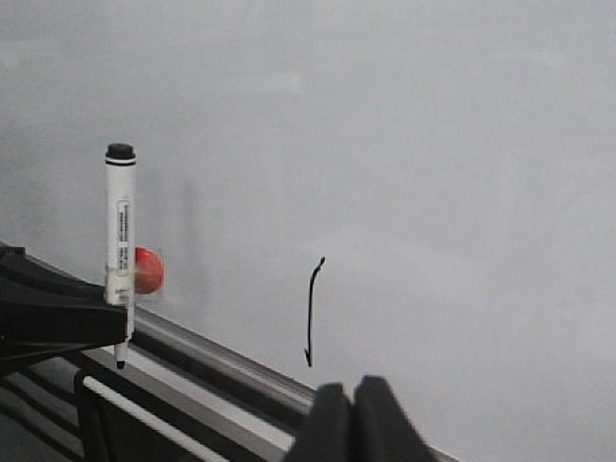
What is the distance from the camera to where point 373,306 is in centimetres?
34.9

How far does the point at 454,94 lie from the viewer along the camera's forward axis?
280 mm

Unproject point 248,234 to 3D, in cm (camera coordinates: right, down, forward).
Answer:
(-3.5, 0.2, 39.8)

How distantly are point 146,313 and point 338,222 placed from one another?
0.707ft

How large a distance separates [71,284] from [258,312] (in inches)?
4.26

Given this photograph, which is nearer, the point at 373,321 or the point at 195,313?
the point at 373,321

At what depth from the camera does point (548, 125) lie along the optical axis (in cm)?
25.6

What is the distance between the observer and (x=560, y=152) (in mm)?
256

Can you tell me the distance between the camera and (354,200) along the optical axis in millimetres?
335

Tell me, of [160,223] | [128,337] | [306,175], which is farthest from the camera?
[160,223]

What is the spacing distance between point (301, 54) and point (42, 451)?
580 mm

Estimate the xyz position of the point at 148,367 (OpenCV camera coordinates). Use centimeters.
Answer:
(-12.4, 10.7, 52.2)

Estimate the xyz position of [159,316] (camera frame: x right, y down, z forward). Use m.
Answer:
(-0.109, 0.063, 0.490)

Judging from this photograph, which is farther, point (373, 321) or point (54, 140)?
point (54, 140)

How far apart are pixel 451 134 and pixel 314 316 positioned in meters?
0.144

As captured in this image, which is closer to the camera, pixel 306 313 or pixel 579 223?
pixel 579 223

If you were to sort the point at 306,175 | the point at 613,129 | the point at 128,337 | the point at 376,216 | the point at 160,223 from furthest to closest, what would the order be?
the point at 160,223
the point at 128,337
the point at 306,175
the point at 376,216
the point at 613,129

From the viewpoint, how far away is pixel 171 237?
0.452 meters

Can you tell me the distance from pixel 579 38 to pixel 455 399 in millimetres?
183

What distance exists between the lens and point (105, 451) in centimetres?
65.4

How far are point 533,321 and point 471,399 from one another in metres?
0.060

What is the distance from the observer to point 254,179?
38.1 centimetres

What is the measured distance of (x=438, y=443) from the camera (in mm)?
346
